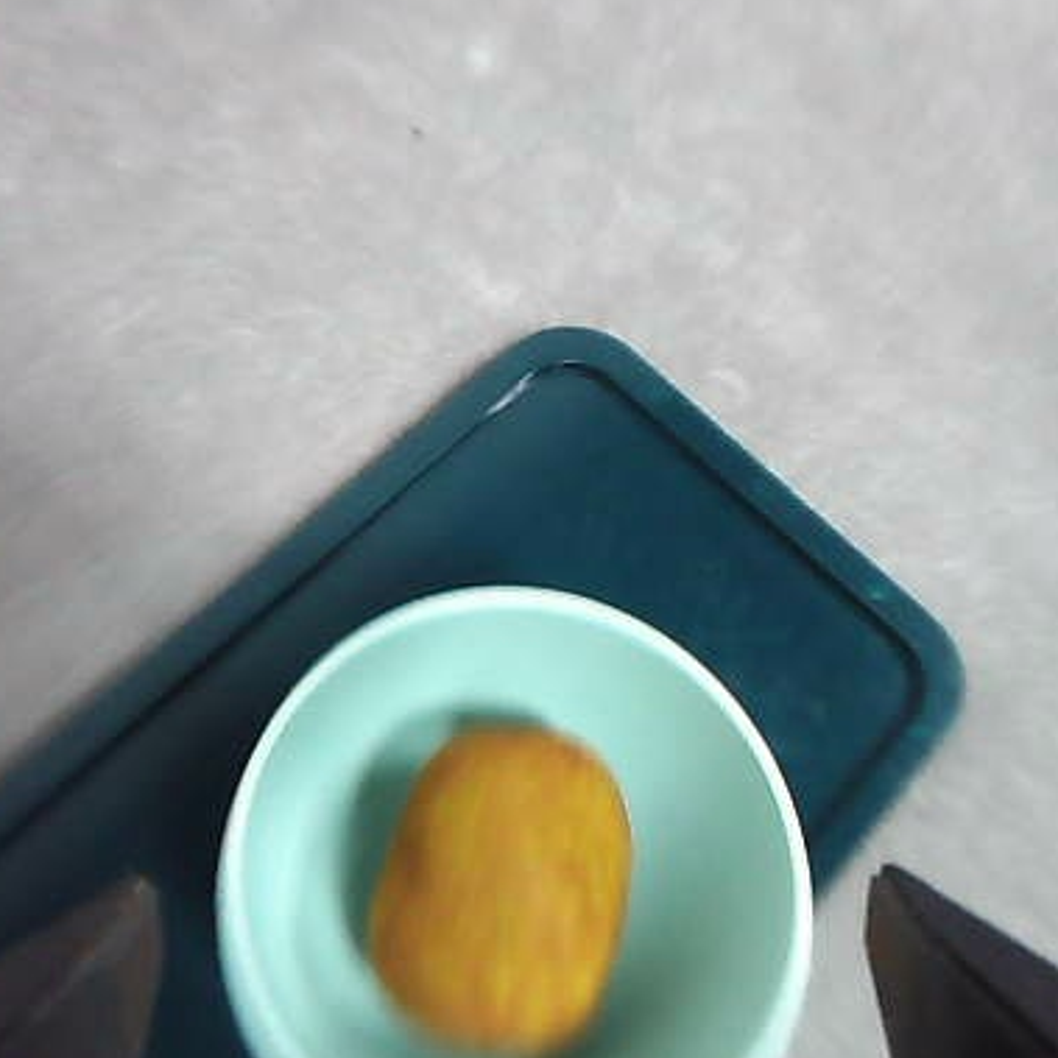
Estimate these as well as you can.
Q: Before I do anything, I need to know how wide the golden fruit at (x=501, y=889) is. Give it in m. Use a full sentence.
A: The true width of the golden fruit at (x=501, y=889) is 0.053 meters.
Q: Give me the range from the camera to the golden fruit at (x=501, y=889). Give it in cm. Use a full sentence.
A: Along the camera's viewing axis, the golden fruit at (x=501, y=889) is 26.6 centimeters out.
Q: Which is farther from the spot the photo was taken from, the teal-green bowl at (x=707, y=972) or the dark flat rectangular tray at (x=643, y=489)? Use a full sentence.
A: Comparing how far the teal-green bowl at (x=707, y=972) and the dark flat rectangular tray at (x=643, y=489) are from the camera, the farther is the dark flat rectangular tray.
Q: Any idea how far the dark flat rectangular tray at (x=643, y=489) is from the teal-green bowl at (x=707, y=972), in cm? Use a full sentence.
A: The distance separating the dark flat rectangular tray at (x=643, y=489) and the teal-green bowl at (x=707, y=972) is roughly 14.2 centimeters.
